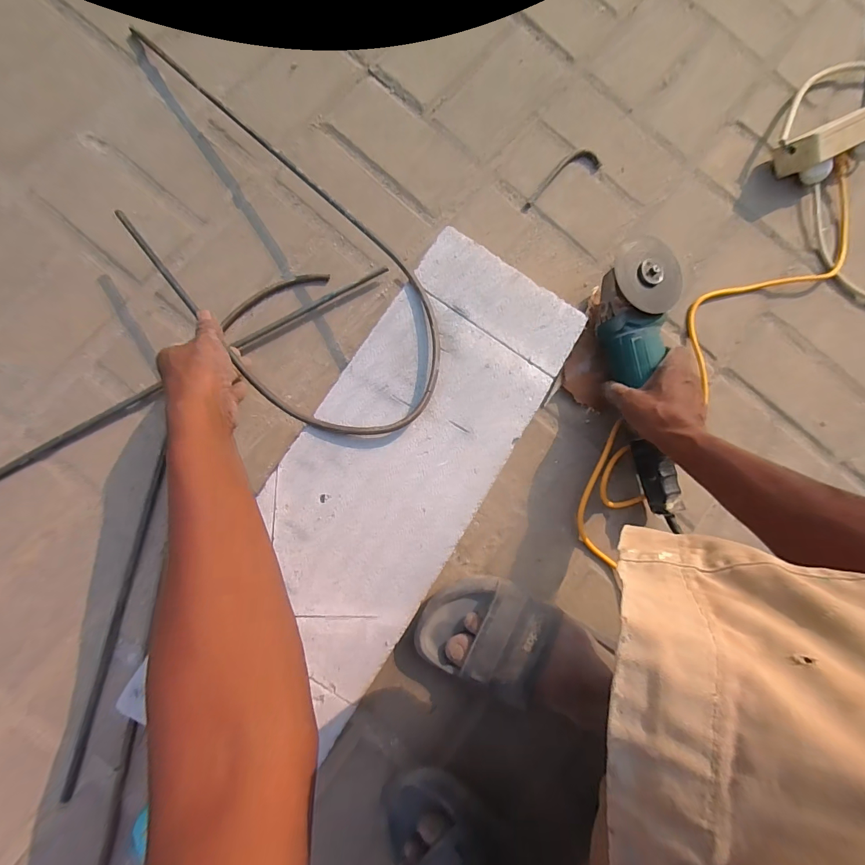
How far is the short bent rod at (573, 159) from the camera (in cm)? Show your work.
Edges: (521, 209), (601, 163)
True span ≈ 13.1 cm
Span in the image = √((601 − 521)² + (209 − 163)²) = 92 px
Focal length ≈ 390 px
Distance from the camera = focal length × true span ÷ span in the image = 390 × 13.1 ÷ 92 = 55.5 cm
